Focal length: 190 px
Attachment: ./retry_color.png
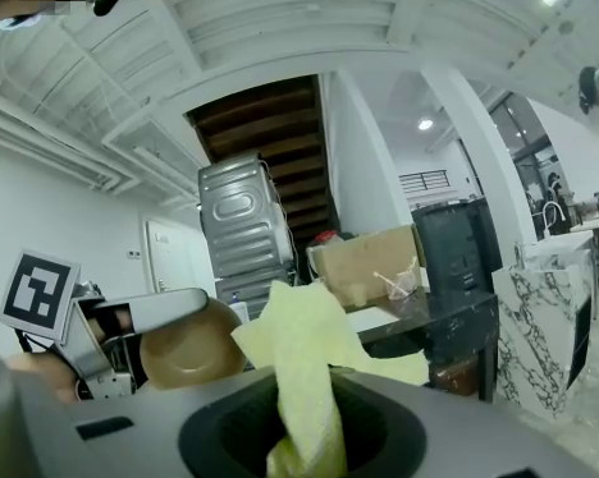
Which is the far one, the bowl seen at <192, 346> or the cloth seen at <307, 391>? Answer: bowl
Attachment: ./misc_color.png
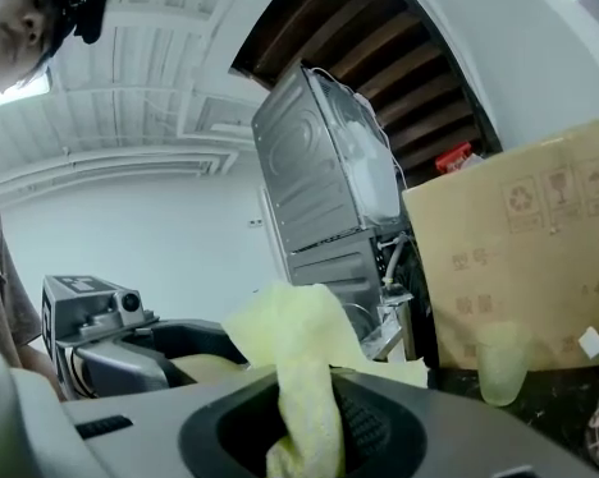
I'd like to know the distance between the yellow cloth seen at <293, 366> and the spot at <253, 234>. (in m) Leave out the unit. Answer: 2.54
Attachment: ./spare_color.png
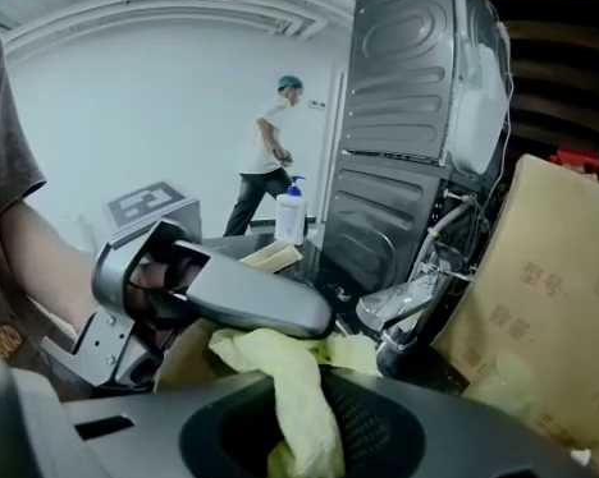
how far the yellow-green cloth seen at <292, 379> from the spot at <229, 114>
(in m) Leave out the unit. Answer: 2.25
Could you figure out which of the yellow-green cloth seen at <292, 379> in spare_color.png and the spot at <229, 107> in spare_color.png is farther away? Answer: spot at <229, 107> in spare_color.png
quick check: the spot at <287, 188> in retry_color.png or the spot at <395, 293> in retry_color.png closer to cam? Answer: spot at <395, 293> in retry_color.png
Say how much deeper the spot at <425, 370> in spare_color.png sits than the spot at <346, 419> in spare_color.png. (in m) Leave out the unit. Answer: 0.15
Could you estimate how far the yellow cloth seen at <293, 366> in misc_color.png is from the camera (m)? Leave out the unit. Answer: 0.08
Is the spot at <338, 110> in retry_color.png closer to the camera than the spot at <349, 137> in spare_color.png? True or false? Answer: False.
